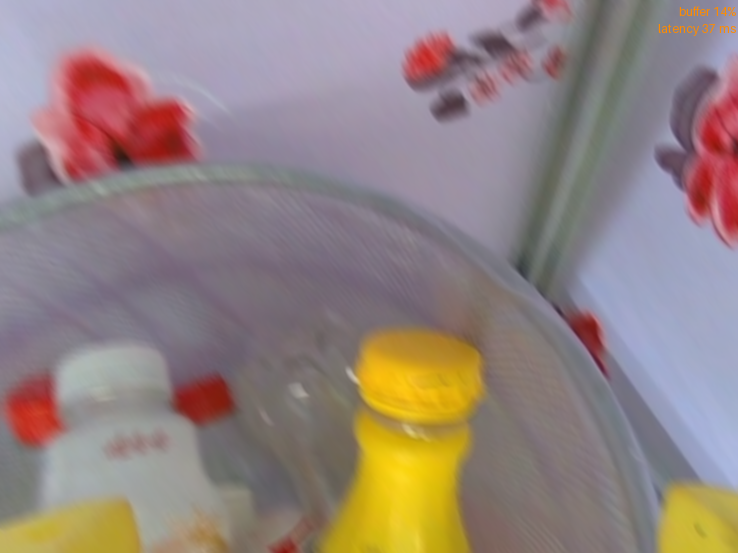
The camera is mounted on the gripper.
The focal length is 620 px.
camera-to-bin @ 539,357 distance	18.6 cm
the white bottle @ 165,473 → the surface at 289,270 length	9.9 cm
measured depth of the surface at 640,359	46.7 cm
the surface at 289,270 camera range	26.9 cm
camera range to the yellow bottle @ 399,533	20.1 cm
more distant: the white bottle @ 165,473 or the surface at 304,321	the surface at 304,321
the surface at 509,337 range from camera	19.8 cm
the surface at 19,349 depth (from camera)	24.6 cm
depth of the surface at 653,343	44.6 cm
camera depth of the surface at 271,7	28.6 cm
